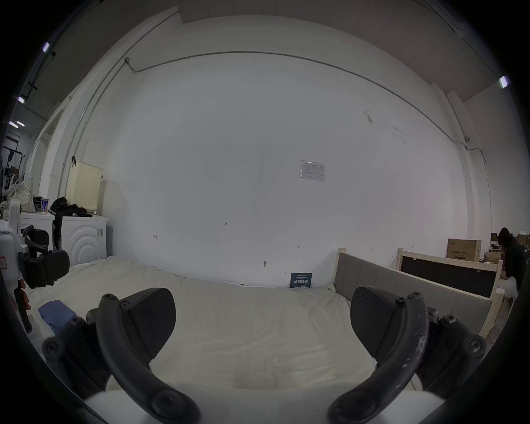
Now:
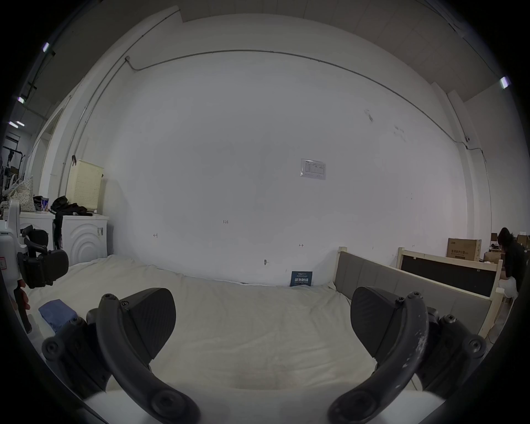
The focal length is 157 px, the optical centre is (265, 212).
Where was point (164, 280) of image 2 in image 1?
[164, 280]
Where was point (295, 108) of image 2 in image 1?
[294, 110]
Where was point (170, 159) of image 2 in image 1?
[169, 161]
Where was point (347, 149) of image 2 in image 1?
[346, 150]
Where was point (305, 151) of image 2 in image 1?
[304, 153]
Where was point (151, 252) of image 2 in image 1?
[151, 253]
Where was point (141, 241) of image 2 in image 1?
[140, 243]
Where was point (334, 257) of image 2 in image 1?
[333, 259]
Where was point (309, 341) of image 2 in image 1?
[308, 342]
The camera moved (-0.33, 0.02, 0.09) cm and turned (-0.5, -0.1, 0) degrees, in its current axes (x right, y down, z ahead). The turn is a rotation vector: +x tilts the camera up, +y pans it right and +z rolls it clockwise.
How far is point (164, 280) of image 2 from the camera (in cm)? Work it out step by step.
Same point in image 1: (164, 280)
Lens distortion: too large to triangulate
Estimated depth ≈ 86.2 cm
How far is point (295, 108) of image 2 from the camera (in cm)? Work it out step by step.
Same point in image 1: (294, 110)
Lens distortion: too large to triangulate
Estimated depth ≈ 124.2 cm
